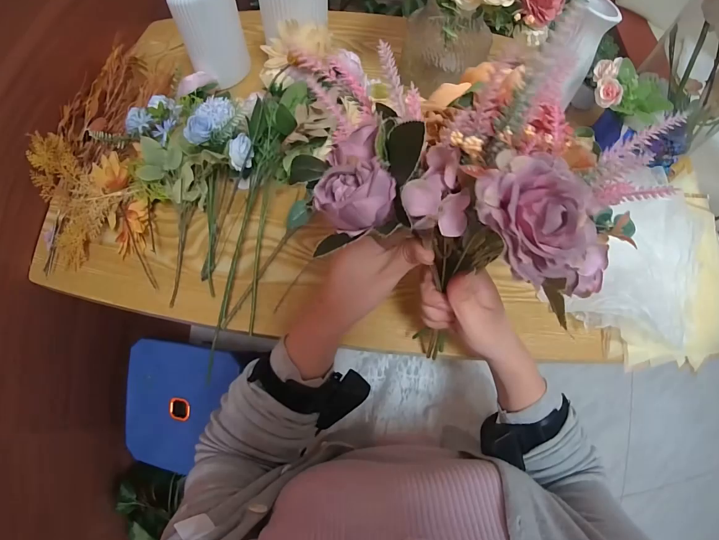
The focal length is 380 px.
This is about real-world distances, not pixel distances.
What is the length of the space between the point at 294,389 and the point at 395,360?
29.3 cm

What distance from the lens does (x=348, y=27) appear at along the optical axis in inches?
23.41

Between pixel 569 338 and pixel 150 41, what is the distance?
943 millimetres

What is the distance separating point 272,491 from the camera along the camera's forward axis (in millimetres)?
278

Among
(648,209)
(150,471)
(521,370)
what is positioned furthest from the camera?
(150,471)

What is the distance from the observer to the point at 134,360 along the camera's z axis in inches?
27.95

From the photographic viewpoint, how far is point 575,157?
6.94 inches

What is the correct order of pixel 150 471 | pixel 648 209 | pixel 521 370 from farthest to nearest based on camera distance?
pixel 150 471
pixel 648 209
pixel 521 370

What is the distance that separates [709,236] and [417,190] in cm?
66.1

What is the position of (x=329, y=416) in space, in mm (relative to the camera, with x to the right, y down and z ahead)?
(-33, 146, 361)

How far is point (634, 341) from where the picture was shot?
1.368ft

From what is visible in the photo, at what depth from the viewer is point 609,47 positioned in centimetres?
50.0

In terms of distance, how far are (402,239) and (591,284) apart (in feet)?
0.461

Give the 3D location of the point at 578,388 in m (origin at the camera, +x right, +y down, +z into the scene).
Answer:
(0.769, 0.437, 1.152)

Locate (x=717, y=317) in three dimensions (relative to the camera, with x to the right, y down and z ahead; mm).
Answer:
(608, 93, 431)

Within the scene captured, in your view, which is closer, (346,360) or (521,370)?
(521,370)

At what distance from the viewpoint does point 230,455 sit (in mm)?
322

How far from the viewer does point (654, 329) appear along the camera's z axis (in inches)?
15.13

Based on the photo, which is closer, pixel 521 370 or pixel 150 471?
pixel 521 370

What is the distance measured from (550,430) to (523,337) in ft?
0.436

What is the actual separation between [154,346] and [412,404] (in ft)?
1.828

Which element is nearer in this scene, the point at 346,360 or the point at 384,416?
the point at 384,416

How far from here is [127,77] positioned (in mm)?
524
